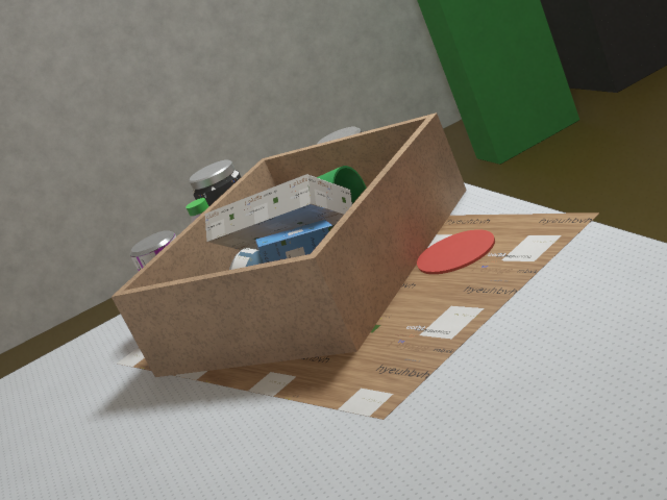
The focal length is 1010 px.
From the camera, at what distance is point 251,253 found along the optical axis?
1.211 metres

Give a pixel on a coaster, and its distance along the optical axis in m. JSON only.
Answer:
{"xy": [455, 252], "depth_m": 1.228}

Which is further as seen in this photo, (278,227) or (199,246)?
(199,246)

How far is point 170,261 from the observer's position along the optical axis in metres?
1.307

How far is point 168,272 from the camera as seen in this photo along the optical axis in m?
1.300

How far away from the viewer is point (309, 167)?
1492 mm

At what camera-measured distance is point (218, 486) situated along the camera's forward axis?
3.180 feet

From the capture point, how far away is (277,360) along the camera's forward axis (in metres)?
1.163

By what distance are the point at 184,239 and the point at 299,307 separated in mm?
290

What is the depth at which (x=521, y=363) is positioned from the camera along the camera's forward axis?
950 millimetres

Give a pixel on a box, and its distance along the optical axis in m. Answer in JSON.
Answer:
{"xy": [293, 242], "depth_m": 1.189}

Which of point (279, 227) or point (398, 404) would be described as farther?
point (279, 227)

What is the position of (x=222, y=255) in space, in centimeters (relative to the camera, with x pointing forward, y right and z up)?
(139.9, -15.4, -0.8)

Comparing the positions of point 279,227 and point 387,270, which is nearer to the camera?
point 387,270

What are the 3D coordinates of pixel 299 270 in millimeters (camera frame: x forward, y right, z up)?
(1082, -36, -22)

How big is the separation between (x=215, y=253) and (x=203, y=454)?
405 millimetres

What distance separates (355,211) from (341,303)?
0.118 metres

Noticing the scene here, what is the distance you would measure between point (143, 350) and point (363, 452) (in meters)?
0.424

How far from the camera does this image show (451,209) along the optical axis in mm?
1365
